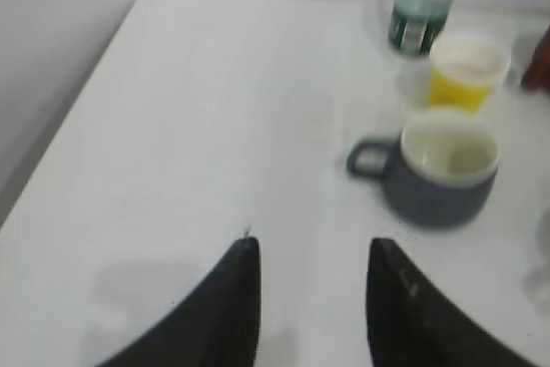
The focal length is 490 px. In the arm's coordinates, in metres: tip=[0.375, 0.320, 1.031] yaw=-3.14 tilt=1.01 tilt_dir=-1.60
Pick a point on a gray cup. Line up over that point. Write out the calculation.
Gray cup: at (445, 166)
Where the gripper would land: below the image
Offset right in the image ≈ 0.136 m
Offset up in the image ≈ 0.204 m
Image right, in the arm's axes = (cos(yaw), sin(yaw)) = (cos(-3.14), sin(-3.14)) = (-1.000, -0.002)
Image up, in the arm's axes = (-sin(yaw), cos(yaw)) = (0.002, -1.000)
Move = offset right × image right + offset up × image up = 0.136 × (-1.000, -0.002) + 0.204 × (0.002, -1.000) = (-0.136, -0.204) m
New position = tip + move = (0.375, 0.320) + (-0.136, -0.204) = (0.239, 0.116) m
Length of the move = √((-0.136)² + (-0.204)²) = 0.245 m
Lined up before the move (within 0.02 m)? 0.245 ≥ 0.02, so no
